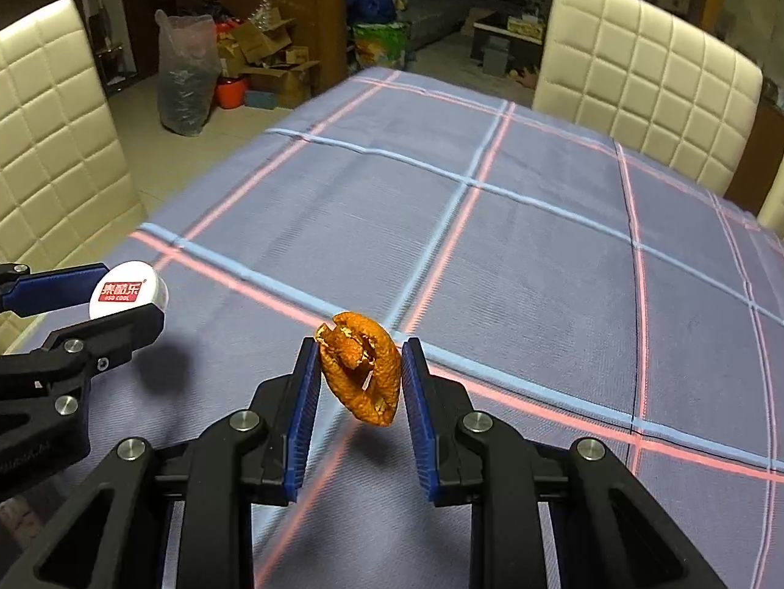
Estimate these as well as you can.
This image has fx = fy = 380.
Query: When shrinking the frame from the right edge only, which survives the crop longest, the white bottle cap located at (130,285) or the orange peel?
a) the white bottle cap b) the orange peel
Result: a
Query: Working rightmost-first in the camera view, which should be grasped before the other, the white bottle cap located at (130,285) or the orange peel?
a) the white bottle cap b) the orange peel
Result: b
